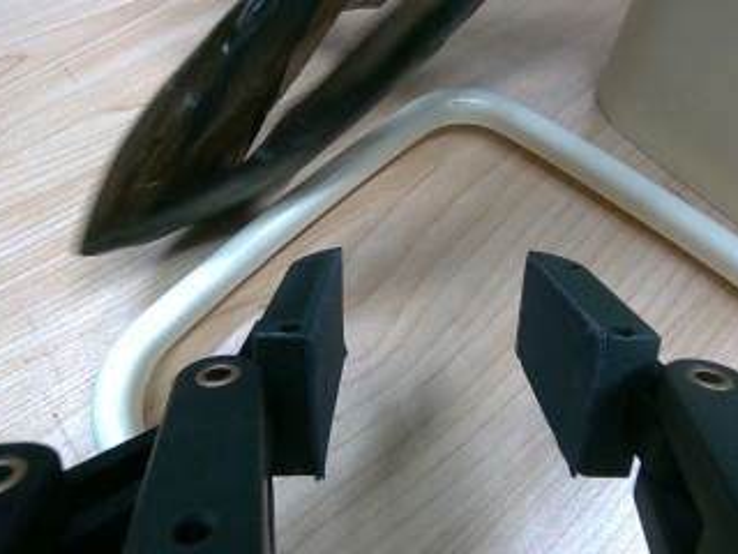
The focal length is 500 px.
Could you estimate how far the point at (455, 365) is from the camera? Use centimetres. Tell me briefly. Estimated at 14.1 cm.
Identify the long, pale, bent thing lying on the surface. It is a smooth white tube or rod with rounded bends.
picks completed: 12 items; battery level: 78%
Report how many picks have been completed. 12 items have been picked.
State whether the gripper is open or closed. Open.
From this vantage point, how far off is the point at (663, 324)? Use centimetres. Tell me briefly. The point at (663, 324) sits about 14.5 cm away.
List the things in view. Gripper fingers, white bent tube, dark glossy pointed object, beige object, wood-grain surface.
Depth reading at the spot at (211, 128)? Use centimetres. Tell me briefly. About 13.2 cm from the camera.
